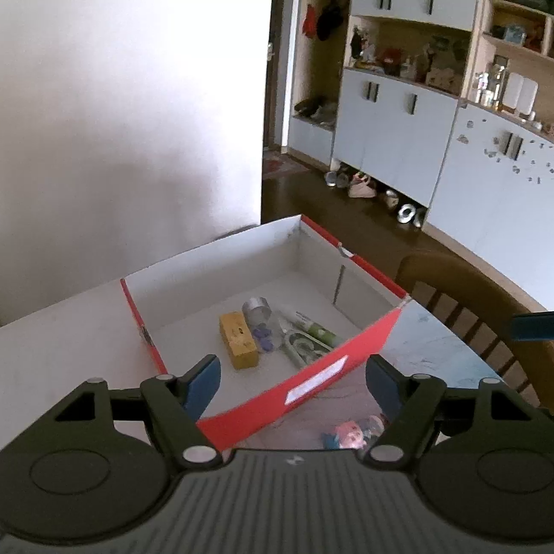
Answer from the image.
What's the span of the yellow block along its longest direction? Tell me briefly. Tip to tip, the yellow block measures about 7.8 centimeters.
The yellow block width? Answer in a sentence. From the image, the width of the yellow block is estimated at 3.3 centimeters.
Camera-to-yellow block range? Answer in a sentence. In this image, the depth of the yellow block is roughly 40.4 centimeters.
